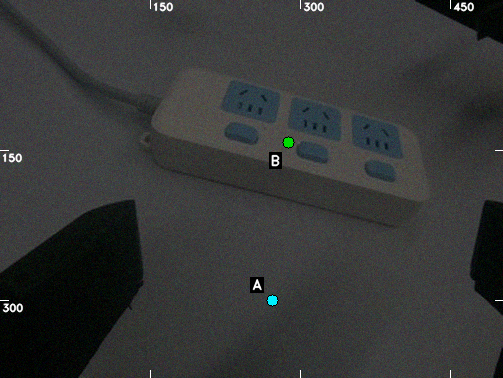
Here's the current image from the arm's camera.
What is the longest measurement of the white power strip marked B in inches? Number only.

6.5

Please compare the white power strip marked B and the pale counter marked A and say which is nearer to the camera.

pale counter

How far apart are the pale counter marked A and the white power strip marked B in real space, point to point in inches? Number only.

3.4

